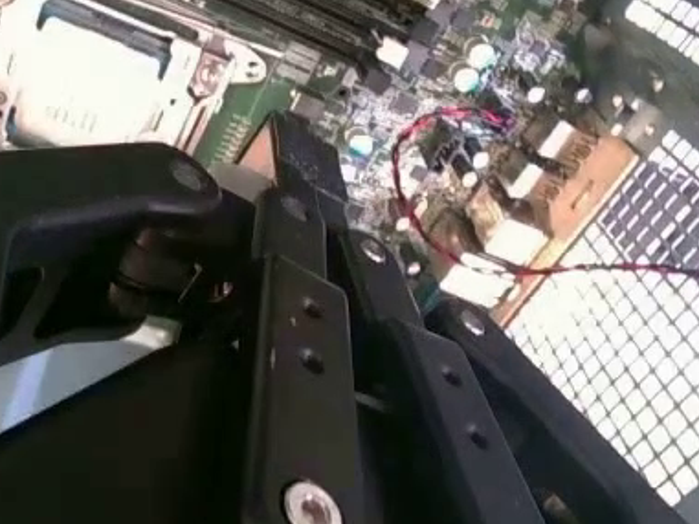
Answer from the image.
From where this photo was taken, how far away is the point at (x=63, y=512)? ~6 cm.
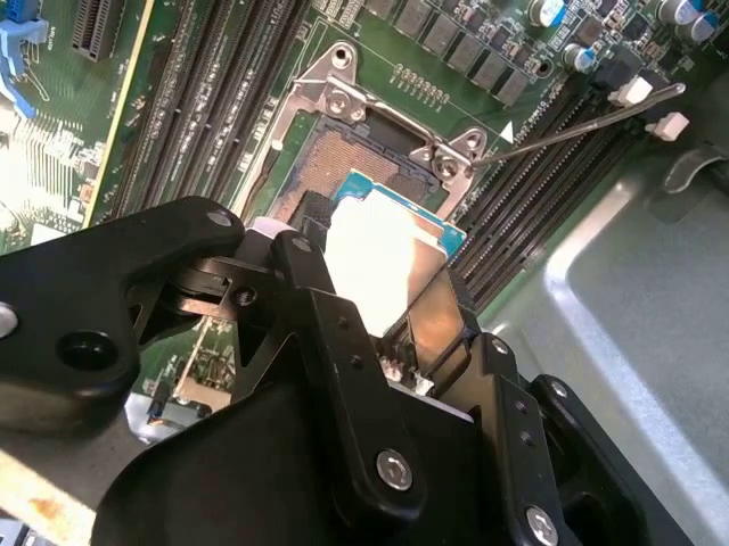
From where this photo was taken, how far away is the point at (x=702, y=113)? ~16 cm.
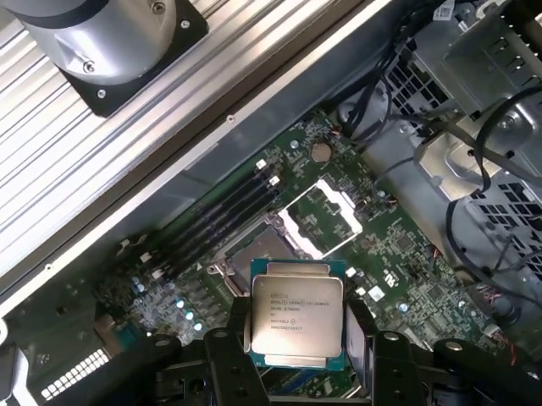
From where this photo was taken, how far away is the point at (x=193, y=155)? ~19 cm.
